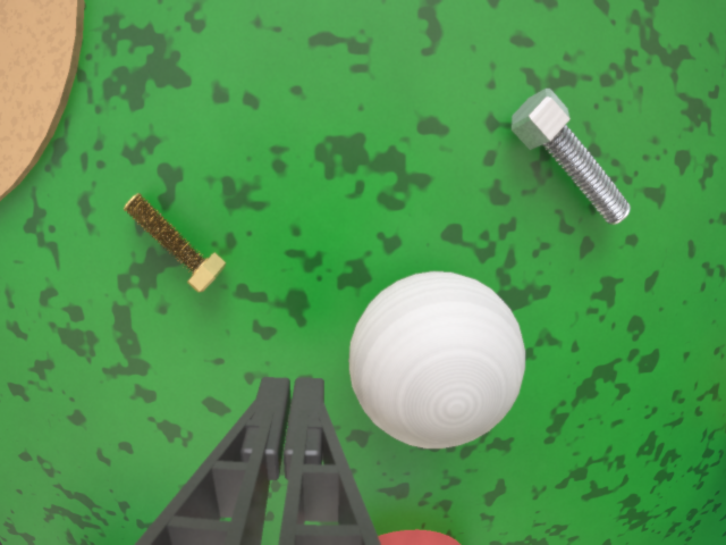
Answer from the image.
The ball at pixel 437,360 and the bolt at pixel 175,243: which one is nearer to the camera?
ball
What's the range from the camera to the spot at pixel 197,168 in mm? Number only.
113
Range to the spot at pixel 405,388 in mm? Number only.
91
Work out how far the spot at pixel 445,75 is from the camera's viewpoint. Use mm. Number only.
109
